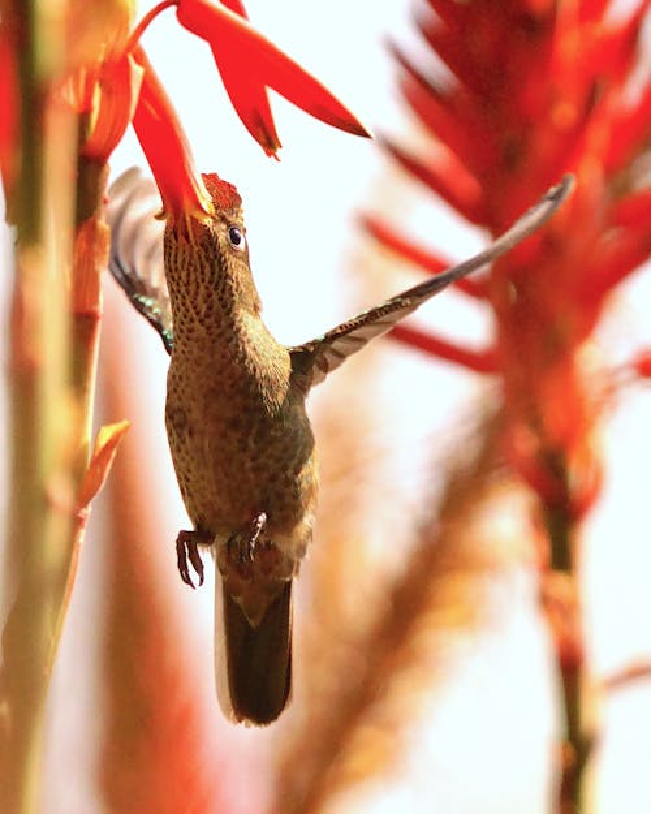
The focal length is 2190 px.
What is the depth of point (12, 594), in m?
0.210
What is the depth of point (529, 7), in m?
0.364
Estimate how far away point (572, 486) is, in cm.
34.9
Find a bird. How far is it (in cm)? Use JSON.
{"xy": [248, 414], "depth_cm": 34.7}
